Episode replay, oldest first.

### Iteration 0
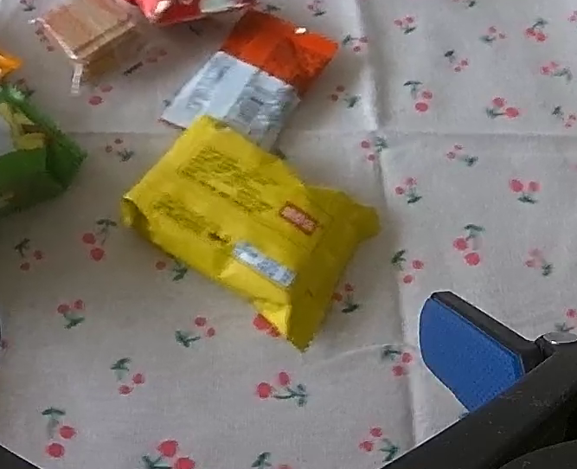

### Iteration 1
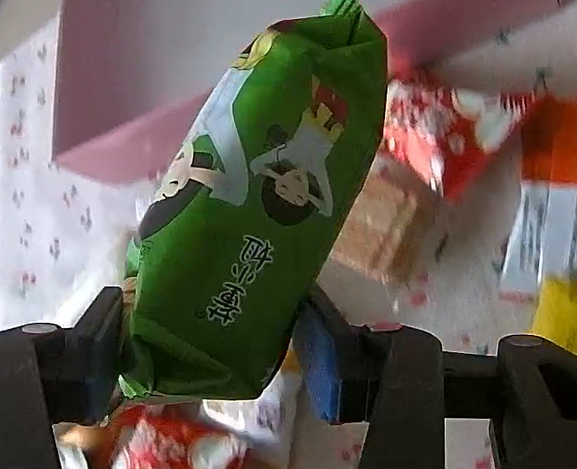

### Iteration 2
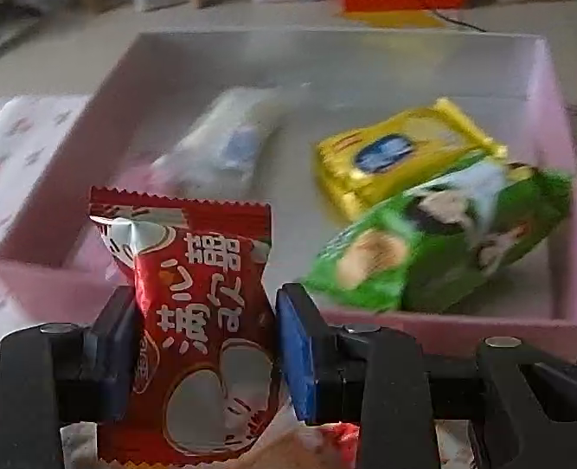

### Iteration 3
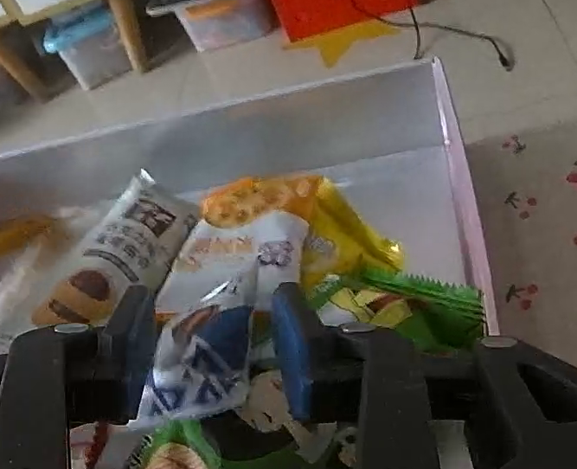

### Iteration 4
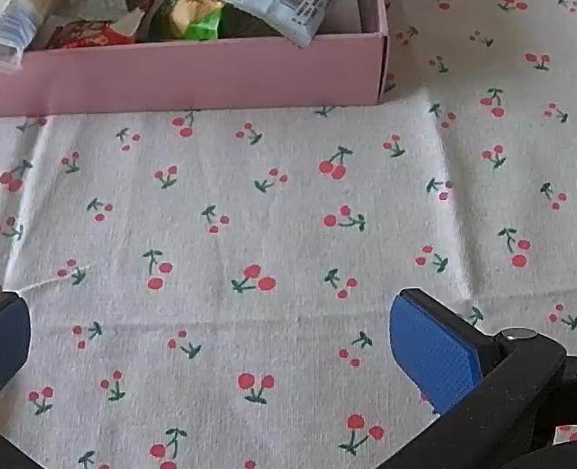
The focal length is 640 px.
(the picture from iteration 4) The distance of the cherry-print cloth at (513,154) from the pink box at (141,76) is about 17.7 centimetres.
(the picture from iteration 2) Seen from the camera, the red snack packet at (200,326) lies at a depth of 12.9 centimetres.
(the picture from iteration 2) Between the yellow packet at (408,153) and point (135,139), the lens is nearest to the yellow packet at (408,153).
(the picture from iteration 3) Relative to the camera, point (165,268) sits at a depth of 24.1 centimetres.
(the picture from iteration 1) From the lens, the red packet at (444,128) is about 23.5 centimetres away.
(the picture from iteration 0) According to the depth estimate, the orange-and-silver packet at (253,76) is 28.1 centimetres from the camera.
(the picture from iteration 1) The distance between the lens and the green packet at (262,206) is 11.4 centimetres.
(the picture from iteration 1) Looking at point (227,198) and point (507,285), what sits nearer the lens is point (227,198).
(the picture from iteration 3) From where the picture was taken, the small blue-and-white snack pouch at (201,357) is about 16.5 centimetres away.
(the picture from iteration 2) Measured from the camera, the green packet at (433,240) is 24.8 centimetres away.
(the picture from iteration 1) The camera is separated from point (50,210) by 38.3 centimetres.
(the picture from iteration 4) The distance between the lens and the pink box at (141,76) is 28.8 centimetres.
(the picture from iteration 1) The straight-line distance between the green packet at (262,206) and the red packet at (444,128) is 14.0 centimetres.
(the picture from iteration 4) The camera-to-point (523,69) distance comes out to 31.1 centimetres.
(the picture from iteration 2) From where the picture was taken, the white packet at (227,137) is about 32.1 centimetres away.
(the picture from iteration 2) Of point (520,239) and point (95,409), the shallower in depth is point (95,409).
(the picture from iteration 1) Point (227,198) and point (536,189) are 15.3 centimetres apart.
